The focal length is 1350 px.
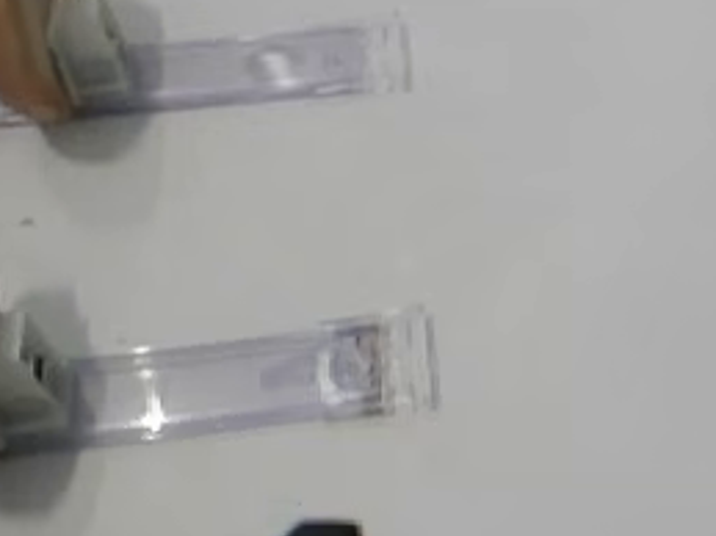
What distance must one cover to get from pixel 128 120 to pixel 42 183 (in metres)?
0.041

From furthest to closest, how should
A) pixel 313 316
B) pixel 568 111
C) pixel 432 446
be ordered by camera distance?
pixel 568 111 > pixel 313 316 > pixel 432 446

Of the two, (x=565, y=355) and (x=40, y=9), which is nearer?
(x=565, y=355)

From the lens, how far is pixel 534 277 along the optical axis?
0.472 m

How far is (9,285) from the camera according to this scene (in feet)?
1.642

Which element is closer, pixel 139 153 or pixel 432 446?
pixel 432 446

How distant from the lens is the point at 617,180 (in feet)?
1.623

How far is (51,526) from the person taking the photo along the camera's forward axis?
17.26 inches

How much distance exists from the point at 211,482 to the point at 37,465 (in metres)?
0.057

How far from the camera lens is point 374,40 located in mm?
555

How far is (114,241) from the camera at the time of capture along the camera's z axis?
0.506 metres

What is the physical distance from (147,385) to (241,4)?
18.6 centimetres

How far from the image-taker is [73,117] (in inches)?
21.51

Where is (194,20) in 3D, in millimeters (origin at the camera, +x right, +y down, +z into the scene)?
(-64, -100, 573)

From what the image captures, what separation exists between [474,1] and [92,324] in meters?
0.205

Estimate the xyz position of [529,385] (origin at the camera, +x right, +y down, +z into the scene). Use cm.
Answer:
(5.7, 3.9, 44.6)

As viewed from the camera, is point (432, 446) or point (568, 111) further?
point (568, 111)

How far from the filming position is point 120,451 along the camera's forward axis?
45.1 centimetres

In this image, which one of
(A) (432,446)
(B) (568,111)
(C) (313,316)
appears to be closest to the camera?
(A) (432,446)

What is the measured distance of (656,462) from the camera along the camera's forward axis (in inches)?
16.58

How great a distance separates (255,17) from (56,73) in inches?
3.72

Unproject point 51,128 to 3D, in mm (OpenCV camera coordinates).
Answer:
(-114, -52, 544)

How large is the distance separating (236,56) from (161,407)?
163 millimetres
